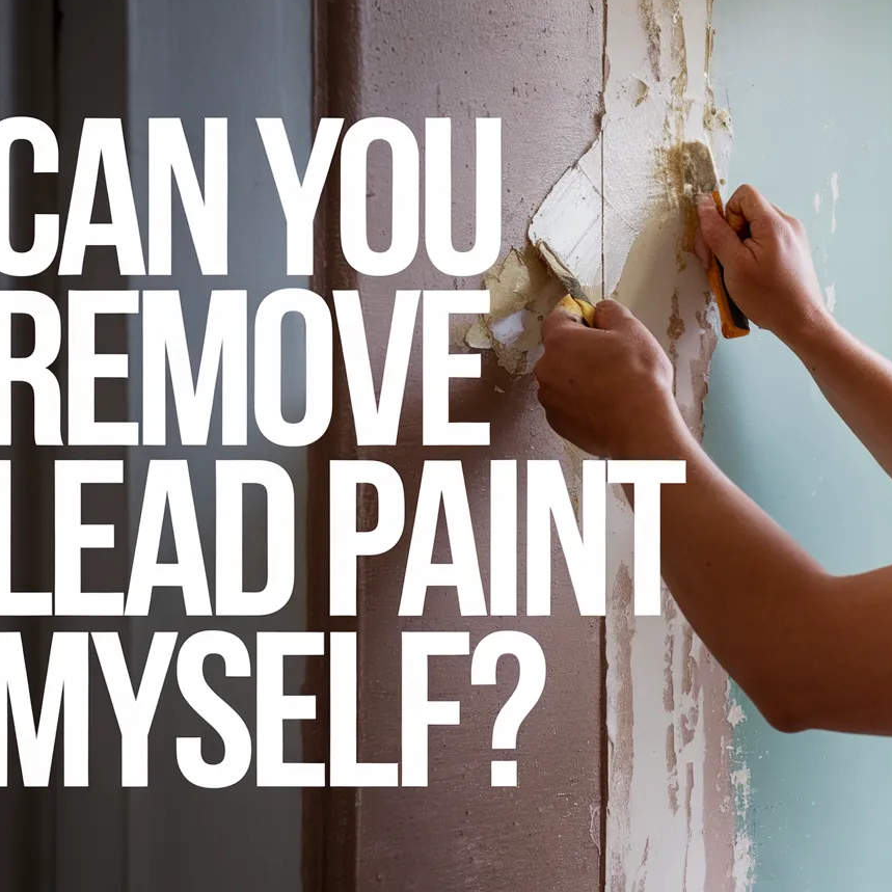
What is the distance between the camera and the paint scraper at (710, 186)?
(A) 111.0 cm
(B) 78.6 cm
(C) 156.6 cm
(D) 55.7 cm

(A) 111.0 cm

